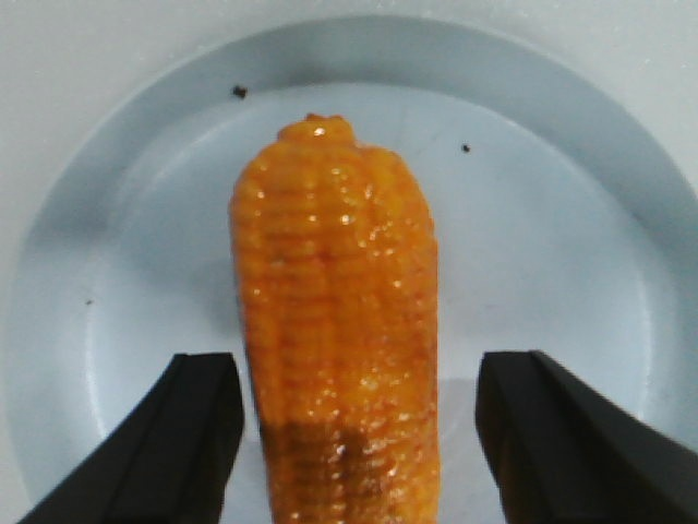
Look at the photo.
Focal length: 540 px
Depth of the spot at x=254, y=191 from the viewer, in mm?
110 mm
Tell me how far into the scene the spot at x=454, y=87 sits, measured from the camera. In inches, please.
5.4 in
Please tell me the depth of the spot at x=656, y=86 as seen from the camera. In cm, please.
14.3 cm
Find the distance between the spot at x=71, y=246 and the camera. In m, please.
0.149 m
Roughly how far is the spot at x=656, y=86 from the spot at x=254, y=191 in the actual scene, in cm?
11.1 cm
